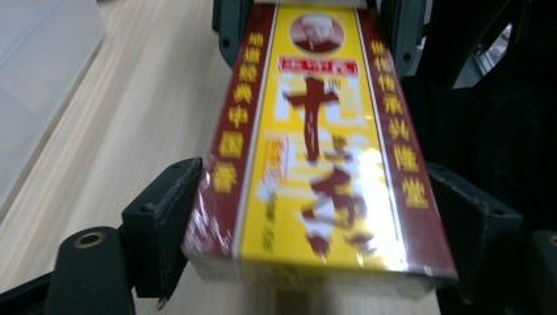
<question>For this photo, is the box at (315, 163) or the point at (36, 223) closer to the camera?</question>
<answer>The box at (315, 163).</answer>
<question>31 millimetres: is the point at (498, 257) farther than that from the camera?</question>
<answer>Yes.</answer>
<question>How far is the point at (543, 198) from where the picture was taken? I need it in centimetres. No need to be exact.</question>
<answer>21 centimetres.</answer>
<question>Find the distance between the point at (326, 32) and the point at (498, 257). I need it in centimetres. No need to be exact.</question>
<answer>10 centimetres.</answer>
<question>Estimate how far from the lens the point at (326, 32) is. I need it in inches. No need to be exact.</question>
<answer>5 inches.</answer>
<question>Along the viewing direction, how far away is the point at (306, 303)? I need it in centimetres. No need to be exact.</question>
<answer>13 centimetres.</answer>
